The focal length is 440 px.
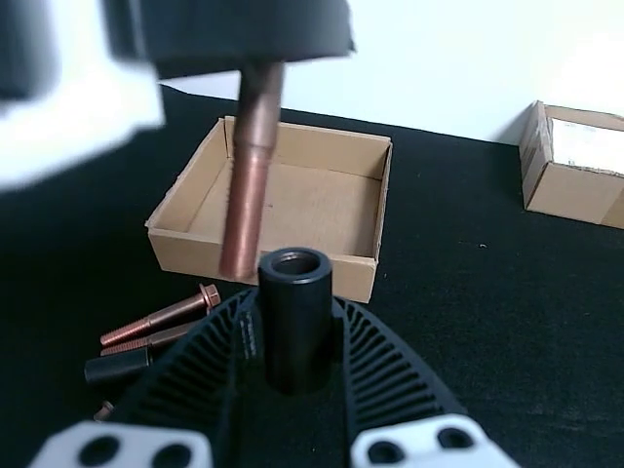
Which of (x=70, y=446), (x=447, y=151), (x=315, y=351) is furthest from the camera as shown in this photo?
(x=447, y=151)

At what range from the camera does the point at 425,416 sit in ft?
0.27

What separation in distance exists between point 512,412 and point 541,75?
31.1cm

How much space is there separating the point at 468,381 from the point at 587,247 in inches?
6.91

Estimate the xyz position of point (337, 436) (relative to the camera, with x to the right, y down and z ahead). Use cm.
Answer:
(0.8, 11.0, 24.0)

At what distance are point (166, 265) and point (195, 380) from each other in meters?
0.24

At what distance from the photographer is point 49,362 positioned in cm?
26.3

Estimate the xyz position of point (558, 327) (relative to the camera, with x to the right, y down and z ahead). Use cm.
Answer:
(16.0, 6.3, 30.0)

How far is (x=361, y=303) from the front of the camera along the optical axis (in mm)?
307

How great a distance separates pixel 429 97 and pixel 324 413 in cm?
33.4

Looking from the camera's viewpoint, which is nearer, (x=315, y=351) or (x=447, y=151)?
(x=315, y=351)

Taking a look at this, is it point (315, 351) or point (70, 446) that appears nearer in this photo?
point (70, 446)

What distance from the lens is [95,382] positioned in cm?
24.6

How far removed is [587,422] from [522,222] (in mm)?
173

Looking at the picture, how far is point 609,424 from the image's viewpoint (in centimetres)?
25.1

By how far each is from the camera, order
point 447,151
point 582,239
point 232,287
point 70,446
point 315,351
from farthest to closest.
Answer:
point 447,151
point 582,239
point 232,287
point 315,351
point 70,446

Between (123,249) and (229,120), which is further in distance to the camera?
(229,120)

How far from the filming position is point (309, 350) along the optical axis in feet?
0.40

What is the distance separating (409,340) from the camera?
286 millimetres

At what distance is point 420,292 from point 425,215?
0.09 m

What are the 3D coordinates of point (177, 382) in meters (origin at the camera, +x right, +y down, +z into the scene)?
(-0.029, 0.030, 0.090)

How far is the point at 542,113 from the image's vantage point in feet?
1.33

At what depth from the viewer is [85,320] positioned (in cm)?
28.6
